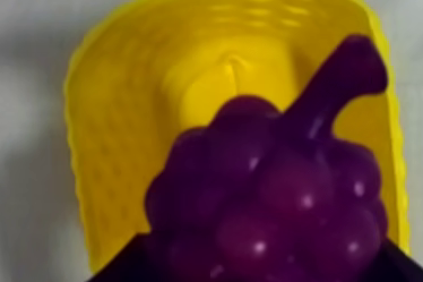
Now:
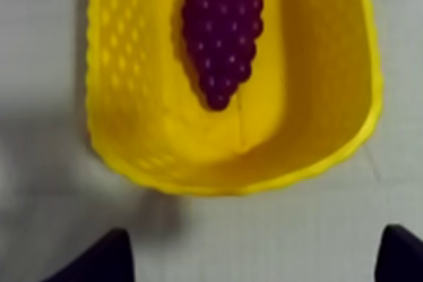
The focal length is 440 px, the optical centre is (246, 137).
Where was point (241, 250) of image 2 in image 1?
out of view
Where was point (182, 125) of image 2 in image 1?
hidden
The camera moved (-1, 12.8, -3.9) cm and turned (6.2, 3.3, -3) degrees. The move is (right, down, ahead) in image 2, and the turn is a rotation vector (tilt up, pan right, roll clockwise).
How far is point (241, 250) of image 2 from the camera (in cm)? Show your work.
Match in image 1: out of view, so can't triangulate
Depth ≈ 36.5 cm
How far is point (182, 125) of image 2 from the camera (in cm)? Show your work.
Match in image 1: hidden, so can't triangulate
Depth ≈ 36.9 cm
